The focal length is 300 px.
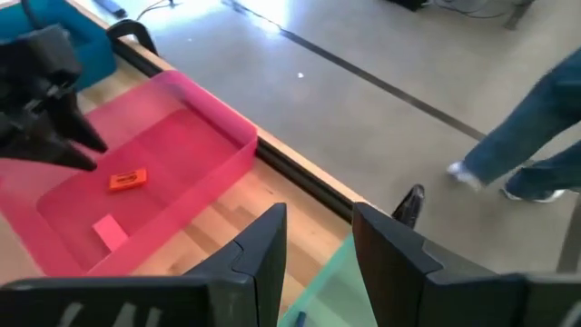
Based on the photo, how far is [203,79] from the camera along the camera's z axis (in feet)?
5.998

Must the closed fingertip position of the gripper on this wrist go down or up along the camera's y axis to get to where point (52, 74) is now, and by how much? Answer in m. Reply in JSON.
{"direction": "up", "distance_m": 0.110}

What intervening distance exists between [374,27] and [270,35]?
2.725 ft

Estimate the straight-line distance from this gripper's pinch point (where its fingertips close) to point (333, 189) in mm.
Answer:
286

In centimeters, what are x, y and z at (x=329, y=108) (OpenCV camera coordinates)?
(19.8, -33.0, 175.2)

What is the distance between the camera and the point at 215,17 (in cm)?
223.4

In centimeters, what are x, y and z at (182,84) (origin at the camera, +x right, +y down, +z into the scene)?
(-18.0, -12.4, 45.9)

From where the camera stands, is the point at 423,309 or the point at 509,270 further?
the point at 509,270

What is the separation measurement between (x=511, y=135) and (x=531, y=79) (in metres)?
1.334

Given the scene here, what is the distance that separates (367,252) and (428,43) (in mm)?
2541

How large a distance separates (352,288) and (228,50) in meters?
1.985

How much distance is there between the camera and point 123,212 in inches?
14.69

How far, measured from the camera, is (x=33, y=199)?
371 millimetres

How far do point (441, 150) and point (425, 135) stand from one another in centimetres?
12.2

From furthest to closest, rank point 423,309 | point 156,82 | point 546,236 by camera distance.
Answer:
point 546,236 > point 156,82 > point 423,309

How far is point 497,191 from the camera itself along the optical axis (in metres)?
1.499

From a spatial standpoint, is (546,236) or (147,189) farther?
(546,236)

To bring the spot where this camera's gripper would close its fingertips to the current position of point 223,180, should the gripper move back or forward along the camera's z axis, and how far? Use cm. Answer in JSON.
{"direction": "forward", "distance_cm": 26.2}

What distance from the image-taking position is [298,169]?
41.1cm

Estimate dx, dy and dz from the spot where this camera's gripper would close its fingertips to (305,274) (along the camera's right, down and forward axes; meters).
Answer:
(0.000, 0.111, 0.234)

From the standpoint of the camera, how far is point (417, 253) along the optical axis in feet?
0.221

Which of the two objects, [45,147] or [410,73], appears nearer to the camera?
[45,147]

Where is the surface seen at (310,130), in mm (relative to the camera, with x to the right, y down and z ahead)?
(74, -189, 1647)

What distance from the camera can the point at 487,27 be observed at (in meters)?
2.419

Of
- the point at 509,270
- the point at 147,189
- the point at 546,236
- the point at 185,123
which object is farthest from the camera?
the point at 546,236

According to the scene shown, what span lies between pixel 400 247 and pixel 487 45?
2.810m

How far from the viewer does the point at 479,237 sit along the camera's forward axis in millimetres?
1346
